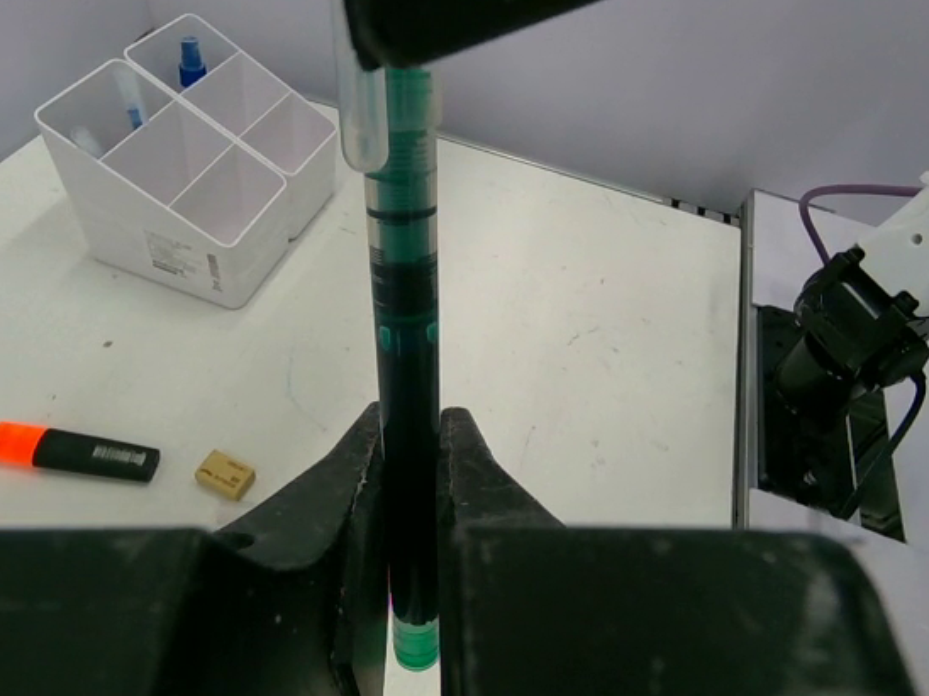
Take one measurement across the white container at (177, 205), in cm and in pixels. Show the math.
Physical size ≈ 14.4 cm
Edges: (103, 260), (206, 119)
Size in the image = √((206 - 103)² + (260 - 119)²) = 175 px
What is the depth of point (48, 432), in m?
0.433
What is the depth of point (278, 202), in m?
0.537
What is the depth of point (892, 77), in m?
0.624
